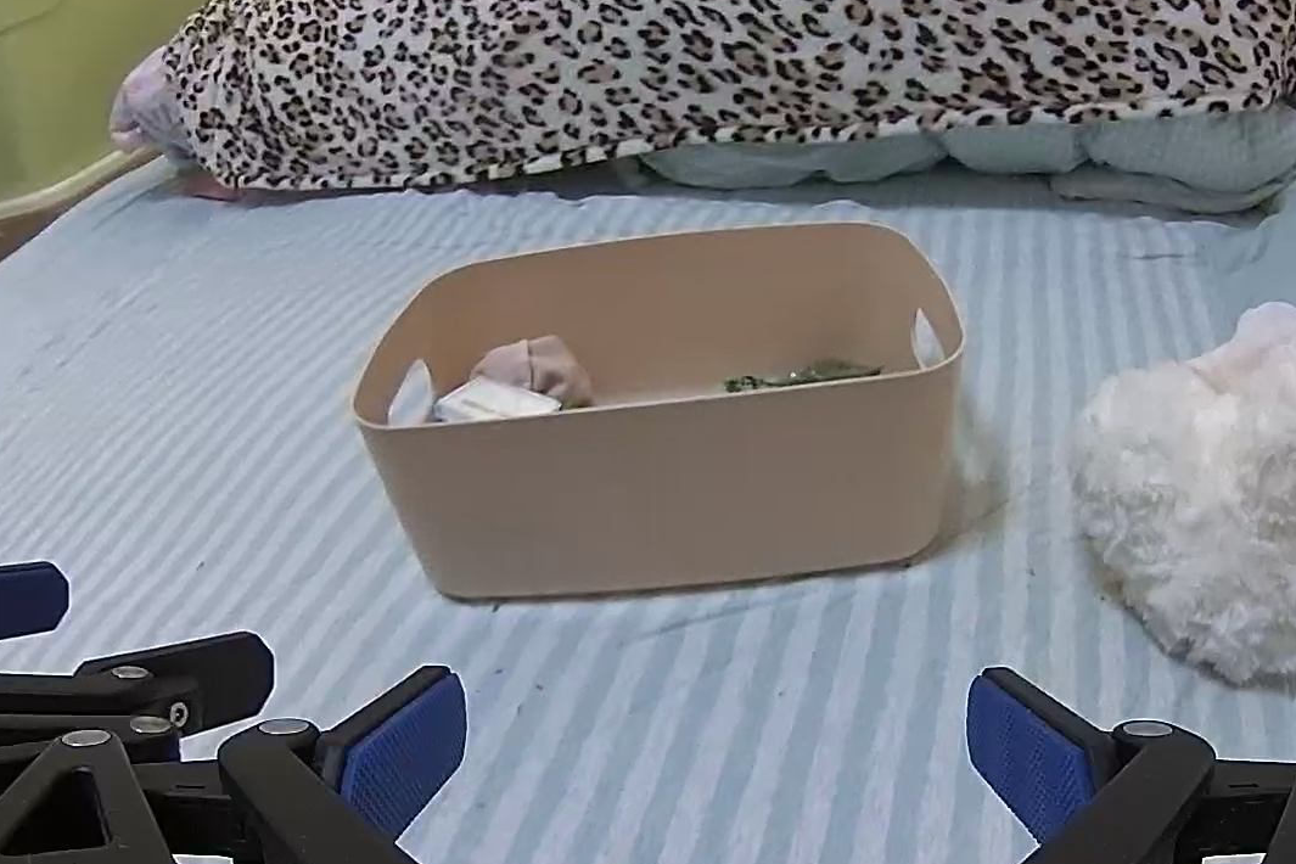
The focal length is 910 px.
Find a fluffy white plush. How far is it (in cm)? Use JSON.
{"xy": [1230, 498], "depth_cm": 34.8}
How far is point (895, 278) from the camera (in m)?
0.53
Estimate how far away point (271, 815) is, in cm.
7.1
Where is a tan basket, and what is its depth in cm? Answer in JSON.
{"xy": [683, 481], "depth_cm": 40.2}
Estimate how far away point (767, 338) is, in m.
0.57
